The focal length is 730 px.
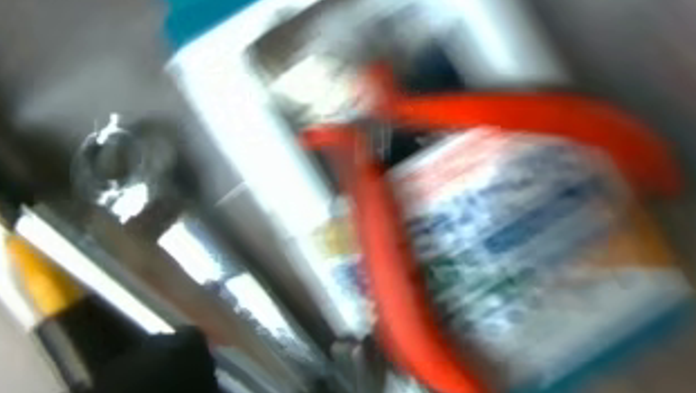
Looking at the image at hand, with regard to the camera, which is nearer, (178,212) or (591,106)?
(591,106)

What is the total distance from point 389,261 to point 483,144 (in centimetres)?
3.7

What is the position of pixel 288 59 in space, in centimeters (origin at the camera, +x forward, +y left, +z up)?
(18.2, 1.4, 3.4)

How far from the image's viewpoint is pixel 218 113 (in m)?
0.18

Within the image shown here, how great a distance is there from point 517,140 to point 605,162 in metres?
0.02

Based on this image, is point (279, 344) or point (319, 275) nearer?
point (319, 275)

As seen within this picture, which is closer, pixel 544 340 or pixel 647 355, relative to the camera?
pixel 544 340

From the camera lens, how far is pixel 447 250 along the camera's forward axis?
184 millimetres

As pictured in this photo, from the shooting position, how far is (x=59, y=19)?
0.21 metres

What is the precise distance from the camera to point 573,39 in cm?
19.9

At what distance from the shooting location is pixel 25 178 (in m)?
0.22

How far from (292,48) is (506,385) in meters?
0.10

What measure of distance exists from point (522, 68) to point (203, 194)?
3.78 inches

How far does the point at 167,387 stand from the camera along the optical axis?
88 mm

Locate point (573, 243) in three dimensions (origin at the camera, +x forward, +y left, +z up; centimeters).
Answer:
(18.0, -5.7, -1.2)

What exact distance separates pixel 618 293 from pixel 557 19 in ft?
0.26

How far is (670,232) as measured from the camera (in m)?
0.20

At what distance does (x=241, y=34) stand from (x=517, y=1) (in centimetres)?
7.8

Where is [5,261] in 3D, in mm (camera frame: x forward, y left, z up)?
(221, 94, -17)

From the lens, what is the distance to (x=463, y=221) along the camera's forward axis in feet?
0.60

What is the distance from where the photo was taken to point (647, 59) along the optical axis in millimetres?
197
